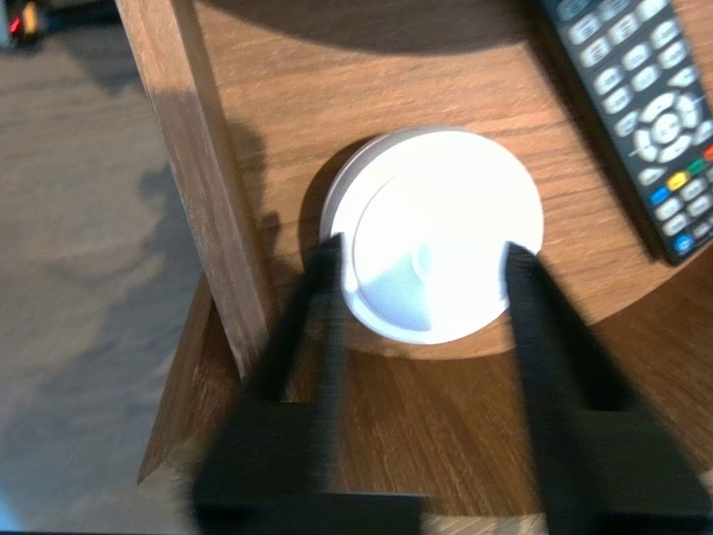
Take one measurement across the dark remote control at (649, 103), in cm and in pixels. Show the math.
Real size ≈ 5.0 cm
Edge pixels: (590, 126), (700, 85)
Size in pixels = sqrt((700 - 590)^2 + (126 - 85)^2) = 117 px
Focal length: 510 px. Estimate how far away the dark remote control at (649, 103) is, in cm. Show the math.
Depth = focal length * real size / size in pixels = 510 * 5.0 / 117 = 21.8 cm
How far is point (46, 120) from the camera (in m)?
0.591
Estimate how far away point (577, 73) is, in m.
0.206
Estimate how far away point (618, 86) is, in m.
0.210
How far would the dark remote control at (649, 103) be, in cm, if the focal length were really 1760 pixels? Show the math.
Depth = focal length * real size / size in pixels = 1760 * 5.0 / 117 = 75.2 cm
